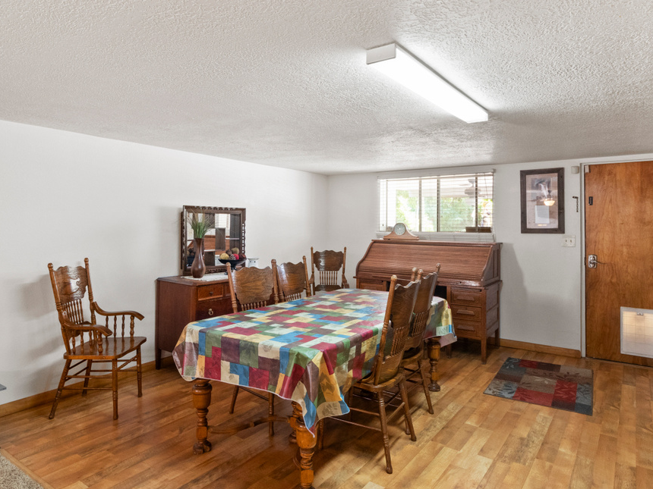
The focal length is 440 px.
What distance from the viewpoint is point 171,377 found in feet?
12.9

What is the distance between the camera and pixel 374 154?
431 centimetres

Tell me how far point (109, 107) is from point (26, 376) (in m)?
2.07

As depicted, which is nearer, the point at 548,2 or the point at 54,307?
the point at 548,2

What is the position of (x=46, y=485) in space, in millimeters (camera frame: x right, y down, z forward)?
(-1422, 1229, 2271)

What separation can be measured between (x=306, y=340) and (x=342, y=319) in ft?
1.75

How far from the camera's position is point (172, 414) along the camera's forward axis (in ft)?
10.3

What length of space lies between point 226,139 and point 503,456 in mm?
3050

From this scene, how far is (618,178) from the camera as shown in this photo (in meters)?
4.32

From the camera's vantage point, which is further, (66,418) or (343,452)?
(66,418)

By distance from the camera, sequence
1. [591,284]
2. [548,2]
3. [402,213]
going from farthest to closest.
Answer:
[402,213]
[591,284]
[548,2]

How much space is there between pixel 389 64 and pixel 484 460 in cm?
218

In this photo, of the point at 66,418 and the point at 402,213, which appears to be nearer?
the point at 66,418

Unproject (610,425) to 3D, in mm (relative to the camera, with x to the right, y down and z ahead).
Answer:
(1903, 1217, 2930)

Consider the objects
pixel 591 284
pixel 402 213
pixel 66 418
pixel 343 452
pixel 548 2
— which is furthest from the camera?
pixel 402 213

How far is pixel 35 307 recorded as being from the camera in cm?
328

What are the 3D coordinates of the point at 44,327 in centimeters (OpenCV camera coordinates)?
(-211, 63, 334)

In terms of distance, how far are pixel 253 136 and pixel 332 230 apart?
112 inches

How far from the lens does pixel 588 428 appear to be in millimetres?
2884

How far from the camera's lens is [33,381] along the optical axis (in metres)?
3.29

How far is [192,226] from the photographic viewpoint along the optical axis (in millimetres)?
4337

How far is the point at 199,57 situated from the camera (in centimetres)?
191

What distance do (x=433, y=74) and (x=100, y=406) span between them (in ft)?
10.4
